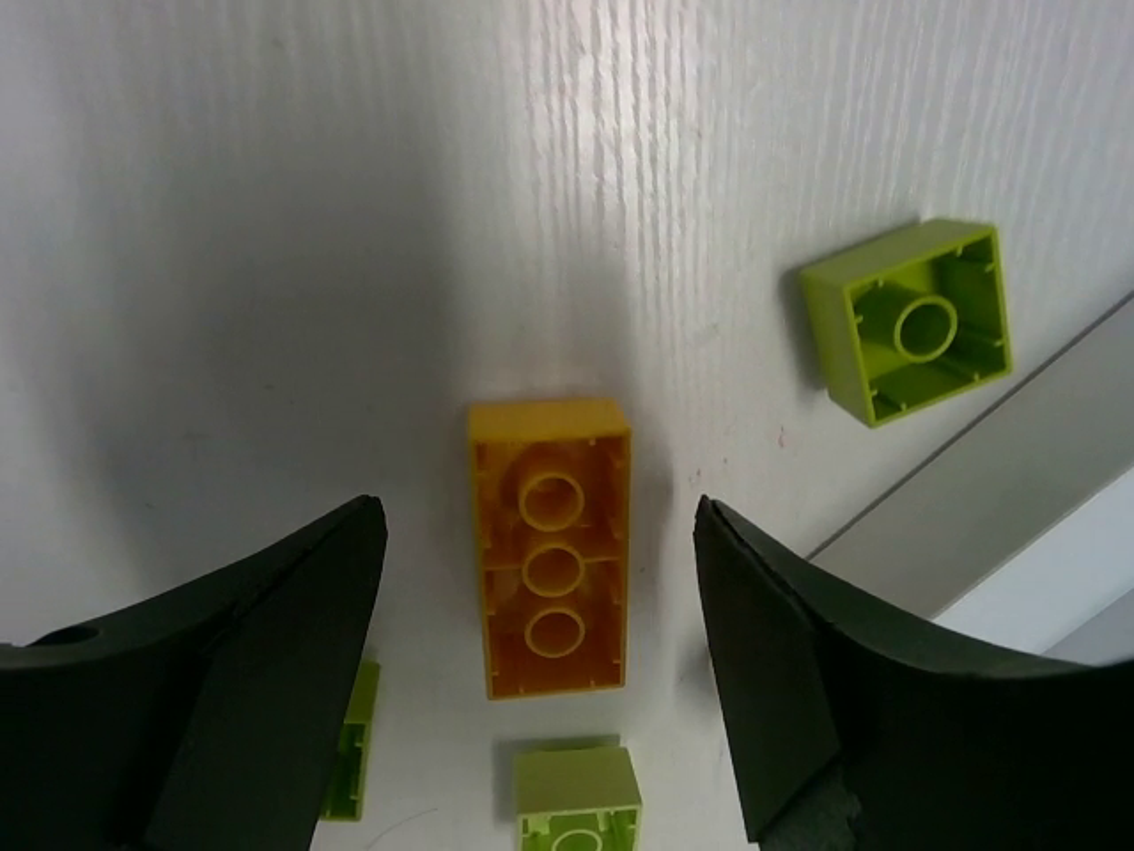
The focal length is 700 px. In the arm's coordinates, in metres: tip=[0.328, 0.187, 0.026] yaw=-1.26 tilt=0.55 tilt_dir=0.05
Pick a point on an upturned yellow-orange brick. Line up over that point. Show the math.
Upturned yellow-orange brick: at (550, 554)
Going straight down, the gripper lands at: (538, 513)
Error right in the picture ≈ 0.002 m
Error up in the picture ≈ -0.008 m
Picture right, in the arm's axes = (cos(yaw), sin(yaw)) = (cos(-1.26), sin(-1.26)) = (0.306, -0.952)
Picture up, in the arm's axes = (-sin(yaw), cos(yaw)) = (0.952, 0.306)
Move = error right × picture right + error up × picture up = 0.002 × (0.306, -0.952) + (-0.008) × (0.952, 0.306) = (-0.007, -0.004) m
New position = tip + move = (0.328, 0.187) + (-0.007, -0.004) = (0.321, 0.183) m
Distance to move = √((-0.007)² + (-0.004)²) = 0.008 m
Lined up already (within 0.02 m)? 0.008 < 0.02, so yes
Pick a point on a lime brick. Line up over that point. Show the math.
Lime brick: at (576, 791)
Going straight down, the gripper lands at: (538, 513)
Error right in the picture ≈ 0.009 m
Error up in the picture ≈ -0.080 m
Picture right, in the arm's axes = (cos(yaw), sin(yaw)) = (cos(-1.26), sin(-1.26)) = (0.306, -0.952)
Picture up, in the arm's axes = (-sin(yaw), cos(yaw)) = (0.952, 0.306)
Move = error right × picture right + error up × picture up = 0.009 × (0.306, -0.952) + (-0.080) × (0.952, 0.306) = (-0.073, -0.033) m
New position = tip + move = (0.328, 0.187) + (-0.073, -0.033) = (0.255, 0.154) m
Distance to move = √((-0.073)² + (-0.033)²) = 0.080 m
Lined up already (within 0.02 m)? 0.080 ≥ 0.02, so no
